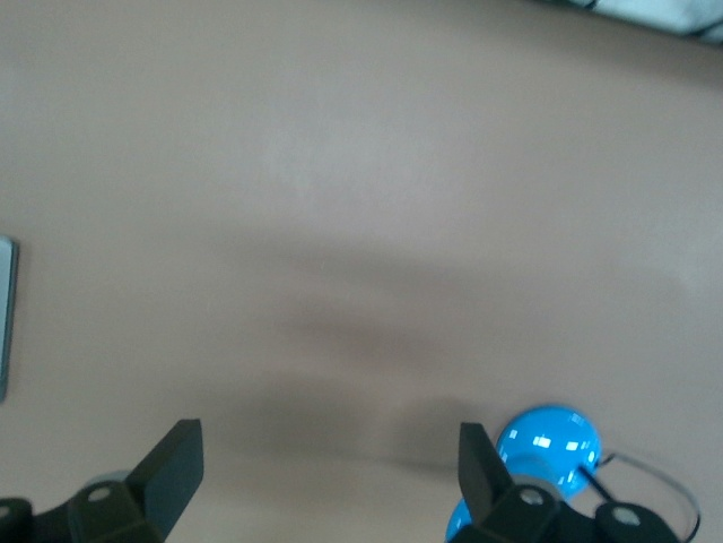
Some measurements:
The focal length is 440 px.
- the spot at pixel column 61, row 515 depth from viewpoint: 10.3 centimetres.
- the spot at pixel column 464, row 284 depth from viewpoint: 53.9 centimetres.
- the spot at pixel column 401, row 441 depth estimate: 57.0 centimetres.
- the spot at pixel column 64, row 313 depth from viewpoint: 52.3 centimetres.
